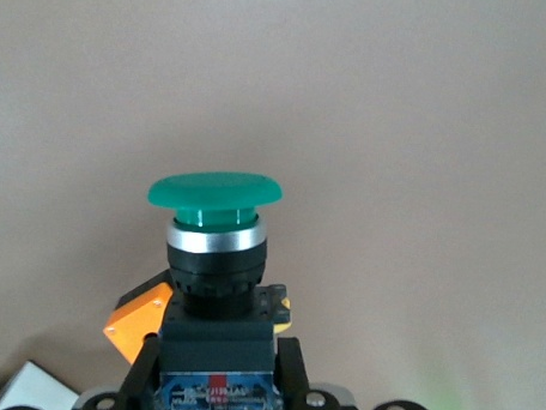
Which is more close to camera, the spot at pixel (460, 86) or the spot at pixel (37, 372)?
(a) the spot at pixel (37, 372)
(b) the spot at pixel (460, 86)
(b) the spot at pixel (460, 86)
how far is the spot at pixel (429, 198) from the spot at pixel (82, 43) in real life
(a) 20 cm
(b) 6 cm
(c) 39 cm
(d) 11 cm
(c) 39 cm
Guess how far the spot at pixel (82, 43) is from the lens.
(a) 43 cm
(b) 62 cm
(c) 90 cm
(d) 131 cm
(a) 43 cm
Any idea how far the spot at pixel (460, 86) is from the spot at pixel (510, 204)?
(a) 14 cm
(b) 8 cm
(a) 14 cm
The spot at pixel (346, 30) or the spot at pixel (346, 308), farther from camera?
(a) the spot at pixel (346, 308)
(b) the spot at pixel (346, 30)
(a) the spot at pixel (346, 308)
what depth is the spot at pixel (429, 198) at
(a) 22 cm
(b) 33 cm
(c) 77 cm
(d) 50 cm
(d) 50 cm
